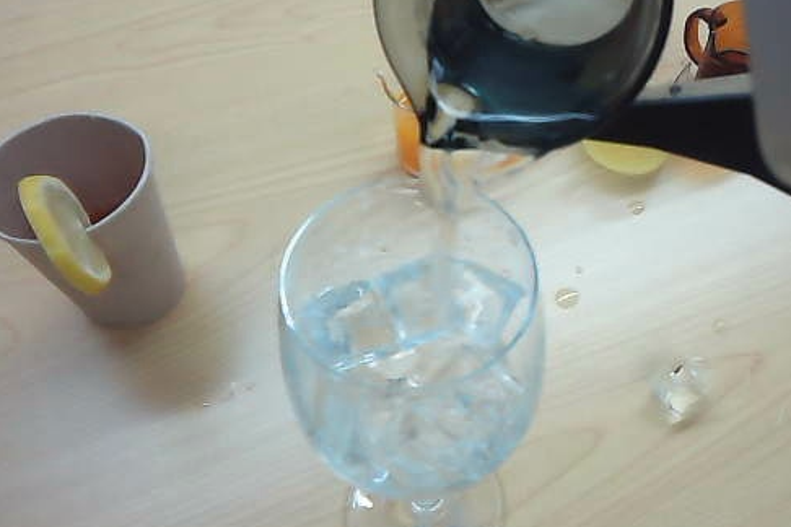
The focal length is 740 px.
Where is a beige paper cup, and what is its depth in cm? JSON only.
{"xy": [93, 152], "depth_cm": 36.2}
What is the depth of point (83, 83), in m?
0.493
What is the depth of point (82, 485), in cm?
34.5
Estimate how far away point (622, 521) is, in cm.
35.2
